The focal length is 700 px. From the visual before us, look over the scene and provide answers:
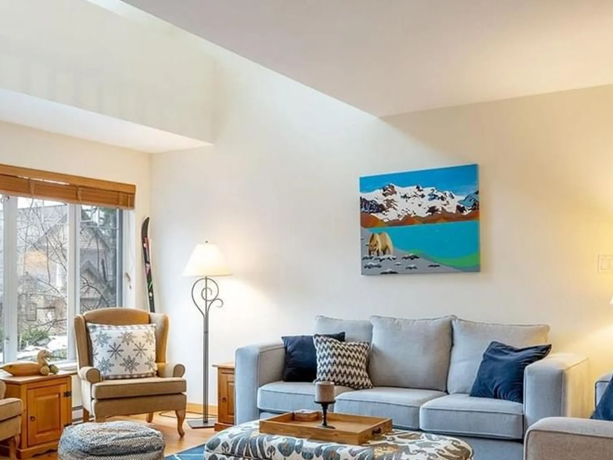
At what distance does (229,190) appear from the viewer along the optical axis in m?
6.09

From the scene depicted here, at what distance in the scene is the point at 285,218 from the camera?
5.80 meters

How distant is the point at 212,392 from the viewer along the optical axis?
6.16 m

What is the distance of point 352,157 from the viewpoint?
5513 mm

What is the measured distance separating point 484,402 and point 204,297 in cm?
288

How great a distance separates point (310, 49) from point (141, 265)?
3.23 metres

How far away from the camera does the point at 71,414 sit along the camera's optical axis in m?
4.95

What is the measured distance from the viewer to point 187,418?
5763mm

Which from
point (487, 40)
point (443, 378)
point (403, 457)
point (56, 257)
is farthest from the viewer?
point (56, 257)

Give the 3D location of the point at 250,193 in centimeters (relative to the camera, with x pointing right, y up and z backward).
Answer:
(-48, 30, -597)

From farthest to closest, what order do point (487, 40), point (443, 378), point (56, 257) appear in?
point (56, 257) → point (443, 378) → point (487, 40)

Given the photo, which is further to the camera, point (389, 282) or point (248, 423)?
point (389, 282)

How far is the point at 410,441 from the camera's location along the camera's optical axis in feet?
10.5

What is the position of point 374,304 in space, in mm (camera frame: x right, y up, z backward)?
(519, -579, -5346)

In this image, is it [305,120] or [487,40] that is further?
[305,120]

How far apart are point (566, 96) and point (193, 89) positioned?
2971mm

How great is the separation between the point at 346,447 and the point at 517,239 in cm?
237

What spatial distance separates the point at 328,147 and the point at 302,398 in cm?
210

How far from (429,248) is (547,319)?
955 mm

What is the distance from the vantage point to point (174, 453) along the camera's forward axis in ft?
15.1

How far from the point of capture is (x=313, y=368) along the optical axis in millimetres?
4860

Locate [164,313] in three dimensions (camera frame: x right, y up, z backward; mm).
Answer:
(-1296, -769, -6260)

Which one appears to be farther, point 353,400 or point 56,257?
point 56,257
